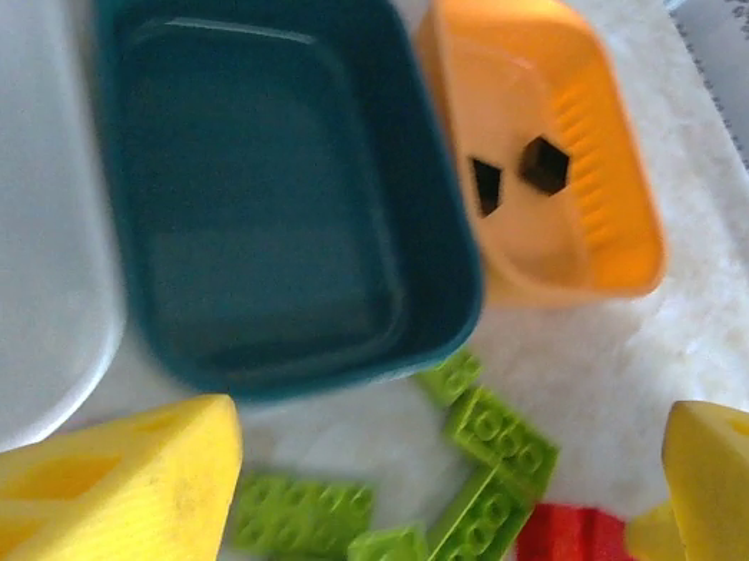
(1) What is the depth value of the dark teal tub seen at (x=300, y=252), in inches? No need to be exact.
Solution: 12 in
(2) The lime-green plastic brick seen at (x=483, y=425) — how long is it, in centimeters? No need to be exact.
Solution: 7 cm
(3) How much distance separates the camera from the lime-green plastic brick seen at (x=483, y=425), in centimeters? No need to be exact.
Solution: 31 cm
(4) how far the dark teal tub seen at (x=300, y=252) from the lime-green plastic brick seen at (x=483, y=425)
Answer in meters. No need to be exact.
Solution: 0.14 m
